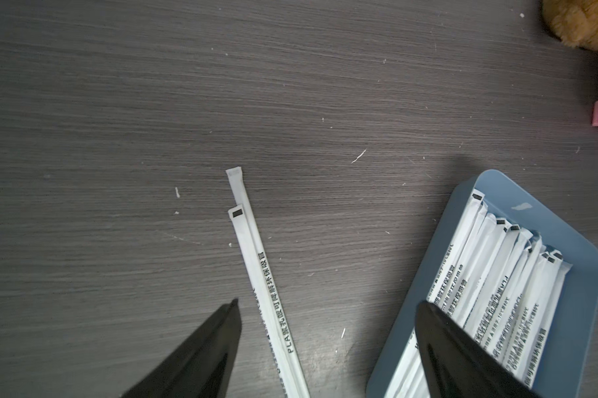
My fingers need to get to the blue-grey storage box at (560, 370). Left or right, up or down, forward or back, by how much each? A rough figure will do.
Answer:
Shift 10 inches right, 7 inches down and 3 inches forward.
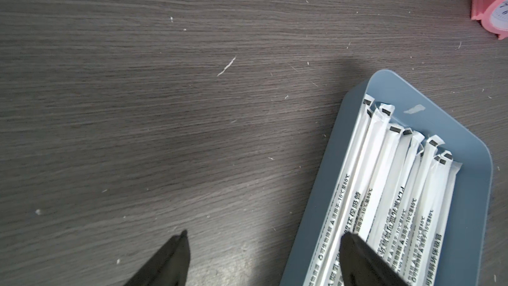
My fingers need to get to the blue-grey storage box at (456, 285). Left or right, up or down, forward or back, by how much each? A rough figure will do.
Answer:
Shift 8 inches right, 5 inches down and 2 inches forward.
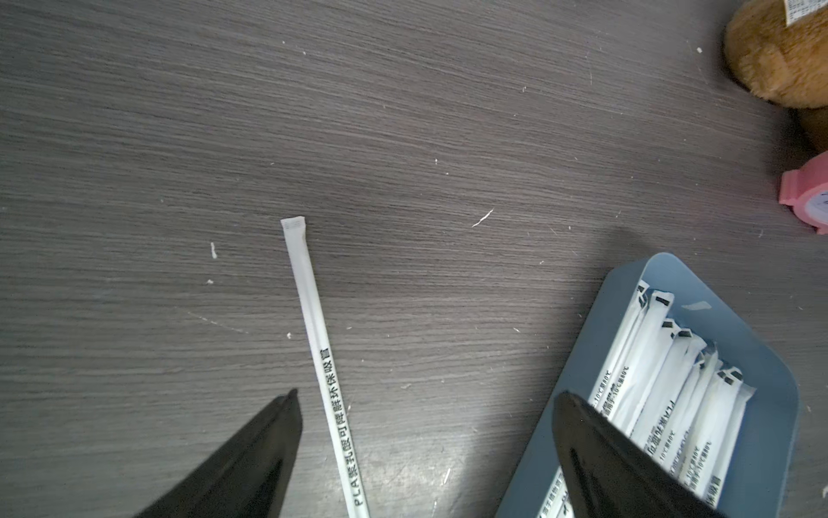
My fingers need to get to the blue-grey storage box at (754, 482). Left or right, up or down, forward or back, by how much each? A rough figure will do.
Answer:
Shift 11 inches right, 7 inches down and 3 inches forward.
